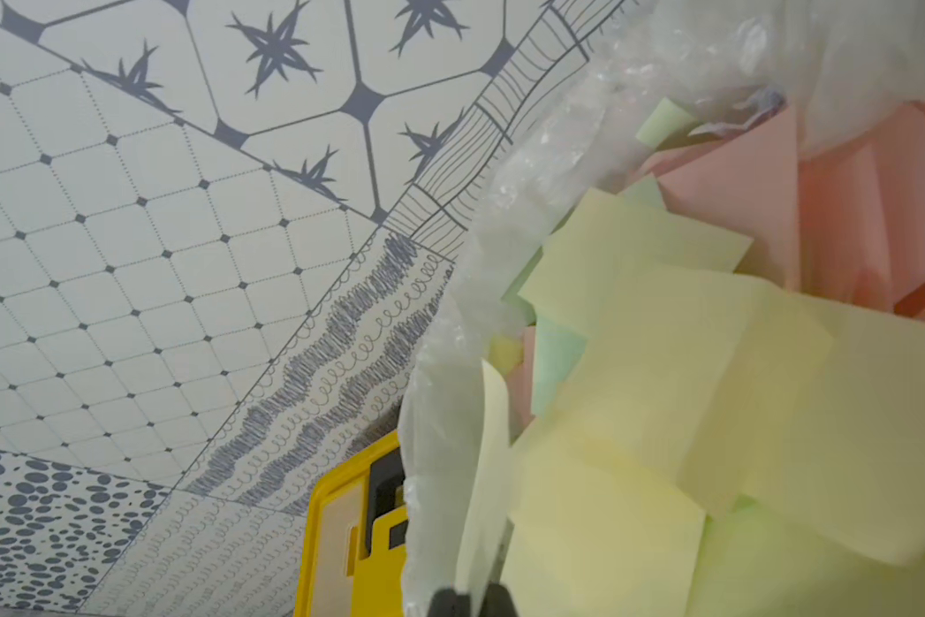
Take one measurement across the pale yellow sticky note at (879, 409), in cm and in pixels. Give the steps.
True span ≈ 5.0 cm
Endpoints: (840, 543), (906, 319)
Span in pixels = √((906 - 840)² + (543 - 319)²) = 234 px
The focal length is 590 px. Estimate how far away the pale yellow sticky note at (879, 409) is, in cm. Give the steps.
Distance = focal length · true span / span in pixels = 590 · 5.0 / 234 = 12.6 cm
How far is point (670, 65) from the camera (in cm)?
19.9
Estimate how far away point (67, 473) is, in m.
0.60
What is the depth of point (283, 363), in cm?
52.0
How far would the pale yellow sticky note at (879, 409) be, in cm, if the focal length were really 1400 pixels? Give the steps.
Distance = focal length · true span / span in pixels = 1400 · 5.0 / 234 = 29.9 cm
